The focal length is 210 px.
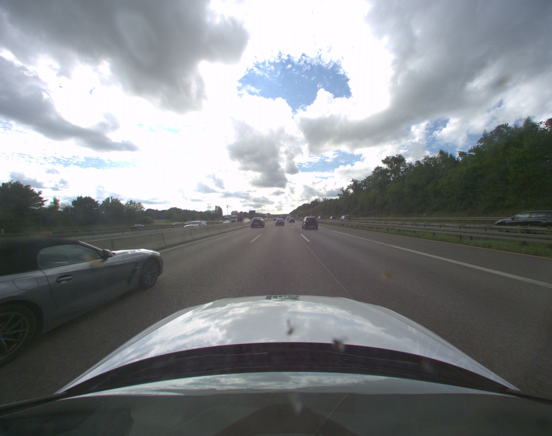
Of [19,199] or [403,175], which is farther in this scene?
[403,175]

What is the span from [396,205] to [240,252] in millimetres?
47041

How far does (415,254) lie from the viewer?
8.20 meters

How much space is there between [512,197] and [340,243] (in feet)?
84.3

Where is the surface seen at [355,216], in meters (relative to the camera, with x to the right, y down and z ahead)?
(24.22, -0.05, 65.84)

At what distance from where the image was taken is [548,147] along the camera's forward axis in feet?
73.4

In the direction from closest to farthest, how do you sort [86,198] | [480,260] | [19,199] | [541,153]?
1. [480,260]
2. [541,153]
3. [19,199]
4. [86,198]

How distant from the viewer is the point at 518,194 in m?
23.3

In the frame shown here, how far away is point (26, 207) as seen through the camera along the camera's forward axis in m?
40.1

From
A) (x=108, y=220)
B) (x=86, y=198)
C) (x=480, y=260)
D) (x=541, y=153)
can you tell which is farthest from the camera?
(x=108, y=220)

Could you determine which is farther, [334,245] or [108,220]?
[108,220]

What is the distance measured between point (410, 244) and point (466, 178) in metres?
28.5

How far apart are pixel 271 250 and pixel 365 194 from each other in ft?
220

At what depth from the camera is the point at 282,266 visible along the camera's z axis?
639 cm

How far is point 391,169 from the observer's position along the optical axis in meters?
68.7

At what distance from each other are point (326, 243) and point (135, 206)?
242 ft

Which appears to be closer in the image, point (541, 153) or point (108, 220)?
point (541, 153)

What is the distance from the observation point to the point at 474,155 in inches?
1278

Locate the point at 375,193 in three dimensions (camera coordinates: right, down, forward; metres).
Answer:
(28.43, -6.75, 61.54)

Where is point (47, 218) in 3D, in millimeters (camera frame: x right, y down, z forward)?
(-48046, 312, 42717)

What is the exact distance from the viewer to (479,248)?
9.20m

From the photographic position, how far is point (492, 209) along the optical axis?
25.6m

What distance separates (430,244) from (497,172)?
28015 mm
